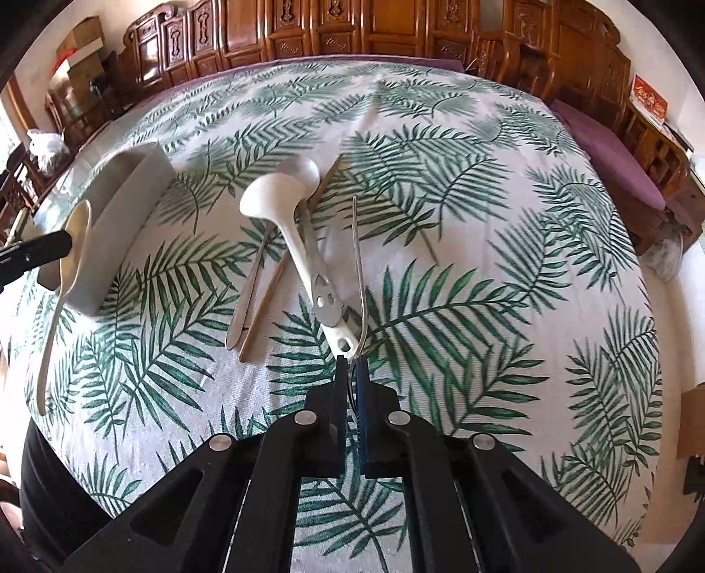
- depth at the wooden chopstick at [264, 307]: 17.5cm
- the thin metal fork at [359, 273] range from camera: 18.3cm
- the leaf-print tablecloth at [484, 220] distance to camera: 20.2cm
- camera range to the white ladle at [287, 216]: 17.9cm
- point [294, 261] depth: 17.6cm
